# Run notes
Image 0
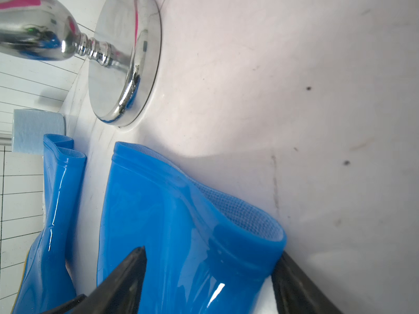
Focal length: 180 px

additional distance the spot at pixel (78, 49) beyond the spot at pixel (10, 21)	40 millimeters.
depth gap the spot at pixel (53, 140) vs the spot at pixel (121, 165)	176 millimeters.
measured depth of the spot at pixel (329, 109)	82 millimeters.
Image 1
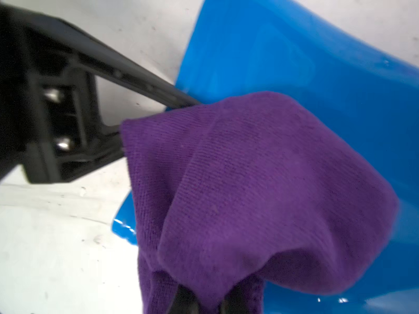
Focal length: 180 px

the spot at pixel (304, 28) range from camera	107 millimeters.
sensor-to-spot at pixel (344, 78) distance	103 millimeters.
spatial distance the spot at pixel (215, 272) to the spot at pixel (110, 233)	119 millimeters.
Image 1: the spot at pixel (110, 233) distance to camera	141 millimeters.
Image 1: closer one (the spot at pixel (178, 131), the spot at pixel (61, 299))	The spot at pixel (178, 131).
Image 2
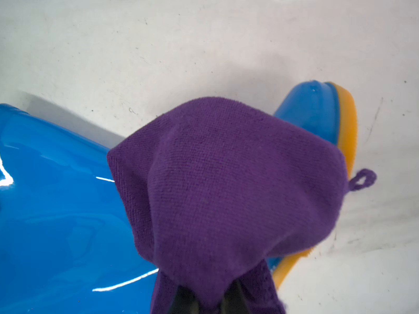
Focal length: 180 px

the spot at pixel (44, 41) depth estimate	176 millimeters.
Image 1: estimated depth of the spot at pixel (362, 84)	101 millimeters.
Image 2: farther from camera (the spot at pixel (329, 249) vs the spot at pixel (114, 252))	The spot at pixel (329, 249).
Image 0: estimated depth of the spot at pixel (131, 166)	171 millimeters.
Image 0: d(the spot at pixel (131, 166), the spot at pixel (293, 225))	145 millimeters.
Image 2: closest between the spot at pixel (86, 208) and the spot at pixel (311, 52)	The spot at pixel (86, 208).
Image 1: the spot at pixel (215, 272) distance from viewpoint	57 millimeters.
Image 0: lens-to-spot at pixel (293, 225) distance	91 millimeters.
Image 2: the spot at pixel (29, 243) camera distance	154 millimeters.
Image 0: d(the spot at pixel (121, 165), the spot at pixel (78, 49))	123 millimeters.
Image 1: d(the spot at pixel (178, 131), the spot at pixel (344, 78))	101 millimeters.
